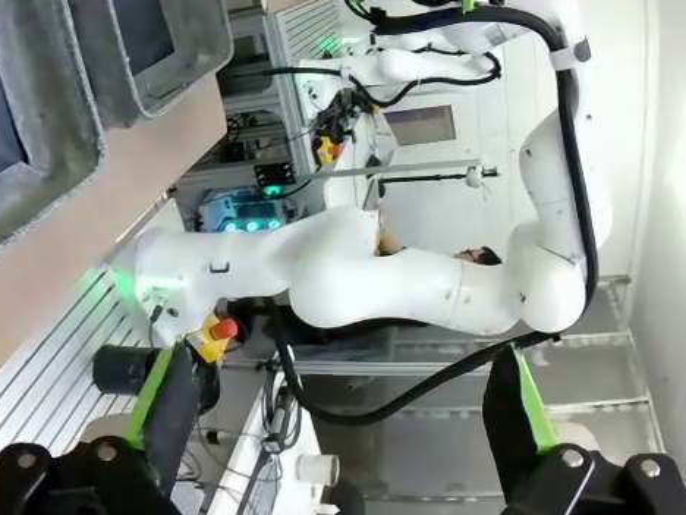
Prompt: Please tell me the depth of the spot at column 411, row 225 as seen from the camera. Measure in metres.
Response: Around 3.593m

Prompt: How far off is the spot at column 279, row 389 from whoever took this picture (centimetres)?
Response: Around 120.7cm

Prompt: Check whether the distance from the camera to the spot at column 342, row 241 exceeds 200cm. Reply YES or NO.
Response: NO

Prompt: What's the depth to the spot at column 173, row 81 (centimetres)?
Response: Around 69.0cm

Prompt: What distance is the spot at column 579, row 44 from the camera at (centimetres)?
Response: Around 52.6cm

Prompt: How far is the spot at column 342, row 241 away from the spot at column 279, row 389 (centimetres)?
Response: Around 55.4cm

